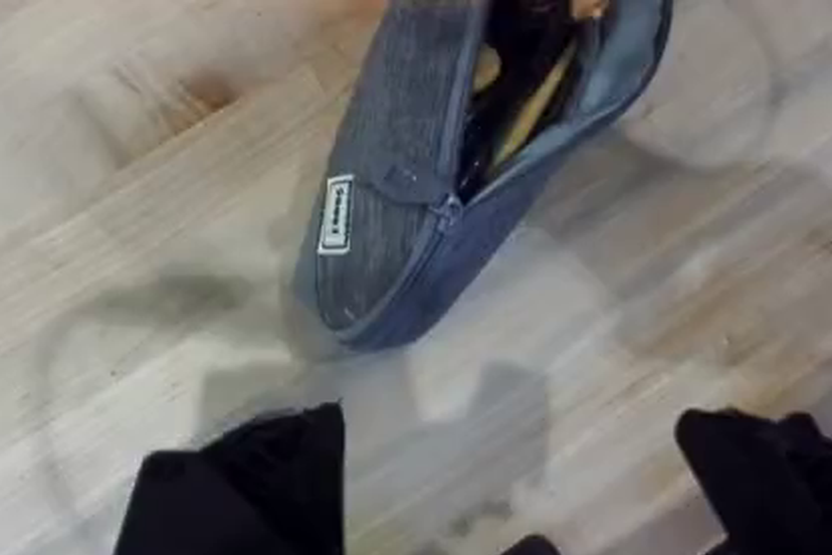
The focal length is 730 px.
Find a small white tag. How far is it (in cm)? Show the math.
Position in the image: (340, 214)
Endpoints: (332, 255), (337, 174)
Size in pixels = sqrt((337 - 332)**2 + (255 - 174)**2) = 81 px
True size ~ 3.8 cm
Depth = focal length * true size / size in pixels = 730 * 3.8 / 81 = 34.2 cm
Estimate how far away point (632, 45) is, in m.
0.34
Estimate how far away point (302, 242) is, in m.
0.39
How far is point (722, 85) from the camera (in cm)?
42.0
